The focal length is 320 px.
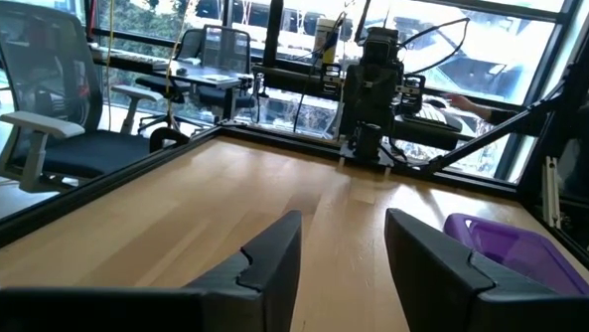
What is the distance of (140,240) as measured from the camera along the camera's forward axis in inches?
15.13

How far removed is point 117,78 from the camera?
2.281 metres

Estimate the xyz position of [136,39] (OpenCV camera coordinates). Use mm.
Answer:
(-1697, -1362, 3486)

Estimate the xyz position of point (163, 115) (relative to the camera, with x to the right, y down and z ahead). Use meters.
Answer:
(-1.172, -0.449, 2.906)

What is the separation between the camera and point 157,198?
483 mm

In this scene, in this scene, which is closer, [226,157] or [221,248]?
[221,248]

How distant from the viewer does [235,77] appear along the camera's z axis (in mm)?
2571

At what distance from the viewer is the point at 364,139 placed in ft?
2.443

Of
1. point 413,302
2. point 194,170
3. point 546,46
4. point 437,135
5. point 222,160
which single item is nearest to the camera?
point 413,302

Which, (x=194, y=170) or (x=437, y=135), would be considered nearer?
(x=194, y=170)

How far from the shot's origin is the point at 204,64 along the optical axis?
3.137 metres

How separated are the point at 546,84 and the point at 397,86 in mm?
3481

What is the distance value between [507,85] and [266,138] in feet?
11.052

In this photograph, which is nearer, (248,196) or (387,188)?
(248,196)

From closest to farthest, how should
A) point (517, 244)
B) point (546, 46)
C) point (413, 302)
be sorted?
point (413, 302), point (517, 244), point (546, 46)

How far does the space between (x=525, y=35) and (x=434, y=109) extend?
8.899 ft

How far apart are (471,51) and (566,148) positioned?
2.927 metres

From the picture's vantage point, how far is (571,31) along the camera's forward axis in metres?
2.891

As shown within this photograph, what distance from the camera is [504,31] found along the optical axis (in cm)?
306.1

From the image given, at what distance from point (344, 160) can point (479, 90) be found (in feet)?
10.463

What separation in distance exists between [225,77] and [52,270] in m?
2.310

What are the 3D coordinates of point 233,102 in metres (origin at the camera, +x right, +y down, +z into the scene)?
(-0.467, -0.488, 2.506)

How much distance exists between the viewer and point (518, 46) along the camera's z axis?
10.082 feet
